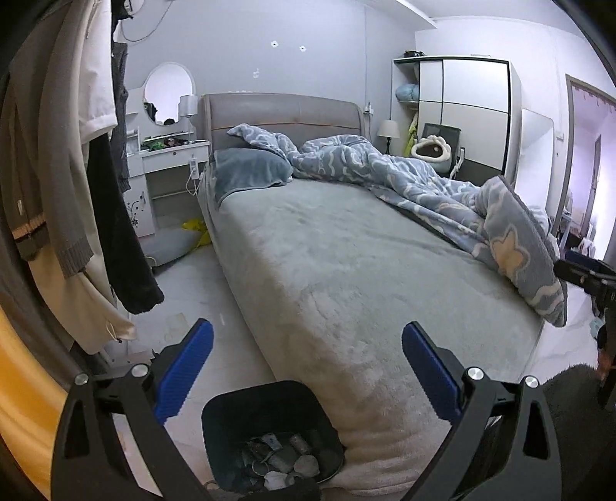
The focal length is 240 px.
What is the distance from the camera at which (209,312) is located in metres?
0.95

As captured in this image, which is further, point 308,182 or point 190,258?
point 190,258

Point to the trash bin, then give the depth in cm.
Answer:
(269, 435), 49.2 cm

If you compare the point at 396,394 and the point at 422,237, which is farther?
the point at 422,237

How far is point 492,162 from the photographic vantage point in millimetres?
1557

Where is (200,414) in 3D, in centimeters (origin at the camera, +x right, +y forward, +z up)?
(-31.8, 54.5, -48.3)

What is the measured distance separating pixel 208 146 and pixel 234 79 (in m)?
0.71

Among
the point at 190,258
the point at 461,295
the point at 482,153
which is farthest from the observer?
the point at 482,153

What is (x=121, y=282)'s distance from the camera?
480 millimetres

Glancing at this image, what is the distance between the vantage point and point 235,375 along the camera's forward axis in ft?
2.26

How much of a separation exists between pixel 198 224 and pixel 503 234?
5.574ft

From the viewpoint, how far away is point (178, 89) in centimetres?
131.5

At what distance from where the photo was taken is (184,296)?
1.03 m

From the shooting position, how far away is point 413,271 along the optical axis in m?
0.47

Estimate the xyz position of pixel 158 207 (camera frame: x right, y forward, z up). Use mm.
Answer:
(-1177, 1609, 381)

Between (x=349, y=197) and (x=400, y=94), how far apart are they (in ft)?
7.79

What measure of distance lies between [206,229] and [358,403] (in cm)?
149.6

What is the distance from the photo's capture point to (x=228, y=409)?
14.98 inches
